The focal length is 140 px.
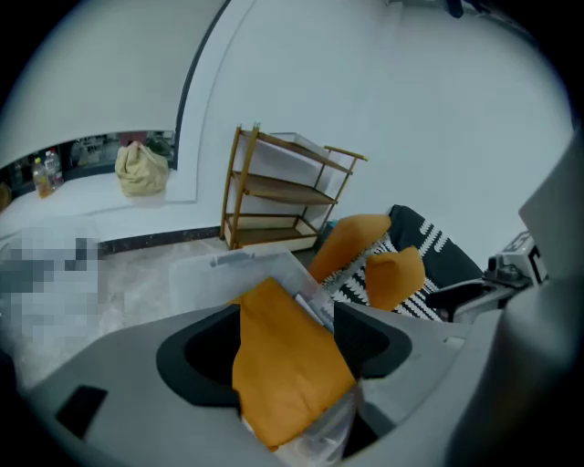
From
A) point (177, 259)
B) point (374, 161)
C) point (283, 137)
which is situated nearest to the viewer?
point (283, 137)

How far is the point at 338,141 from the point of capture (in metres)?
0.985

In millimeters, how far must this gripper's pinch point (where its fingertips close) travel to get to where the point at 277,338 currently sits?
389

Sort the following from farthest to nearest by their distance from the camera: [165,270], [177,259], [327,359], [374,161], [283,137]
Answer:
[374,161], [177,259], [165,270], [283,137], [327,359]

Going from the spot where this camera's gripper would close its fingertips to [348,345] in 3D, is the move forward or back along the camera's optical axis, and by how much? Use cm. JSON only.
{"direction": "back", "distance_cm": 4.5}

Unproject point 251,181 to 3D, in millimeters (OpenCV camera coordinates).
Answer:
(-204, -270, 689)

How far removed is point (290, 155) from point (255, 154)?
250 mm

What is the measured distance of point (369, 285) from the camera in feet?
1.217

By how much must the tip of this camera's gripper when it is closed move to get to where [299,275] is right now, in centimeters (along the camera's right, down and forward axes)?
(3.0, 11.7, 42.3)

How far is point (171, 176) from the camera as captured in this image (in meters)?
0.524

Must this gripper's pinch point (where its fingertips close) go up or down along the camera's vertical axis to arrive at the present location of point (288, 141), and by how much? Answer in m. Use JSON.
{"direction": "up", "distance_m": 0.409}

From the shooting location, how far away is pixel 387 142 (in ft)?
2.424

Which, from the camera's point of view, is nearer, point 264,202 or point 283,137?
point 283,137

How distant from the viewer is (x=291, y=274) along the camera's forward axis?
56.5 centimetres

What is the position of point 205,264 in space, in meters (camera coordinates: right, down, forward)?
(-0.290, 0.109, 0.426)

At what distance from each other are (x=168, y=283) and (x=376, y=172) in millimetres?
1430

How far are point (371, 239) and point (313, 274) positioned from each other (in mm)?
244

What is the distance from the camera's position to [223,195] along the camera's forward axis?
757mm

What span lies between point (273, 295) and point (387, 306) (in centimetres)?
41.8

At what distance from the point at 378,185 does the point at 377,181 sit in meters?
0.034

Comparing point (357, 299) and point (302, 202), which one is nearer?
point (357, 299)

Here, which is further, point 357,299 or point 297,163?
point 297,163

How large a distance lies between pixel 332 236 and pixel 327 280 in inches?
6.08

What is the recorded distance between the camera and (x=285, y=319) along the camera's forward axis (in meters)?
0.441

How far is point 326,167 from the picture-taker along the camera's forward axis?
40.11 inches

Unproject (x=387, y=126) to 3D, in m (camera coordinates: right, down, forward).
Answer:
(0.681, -0.751, 0.703)

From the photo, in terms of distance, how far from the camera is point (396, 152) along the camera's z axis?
717mm
